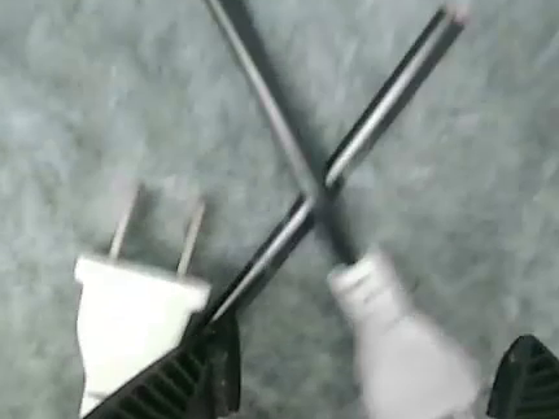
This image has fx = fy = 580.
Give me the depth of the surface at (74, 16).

The surface at (74, 16) sits about 4.1 inches away.

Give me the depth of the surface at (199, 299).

The surface at (199, 299) sits about 4.5 inches away.

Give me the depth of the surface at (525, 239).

The surface at (525, 239) sits about 5.2 inches away.

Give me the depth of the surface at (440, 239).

The surface at (440, 239) sits about 5.0 inches away.

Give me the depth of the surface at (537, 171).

The surface at (537, 171) sits about 5.0 inches away.

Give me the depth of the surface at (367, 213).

The surface at (367, 213) sits about 4.9 inches away.

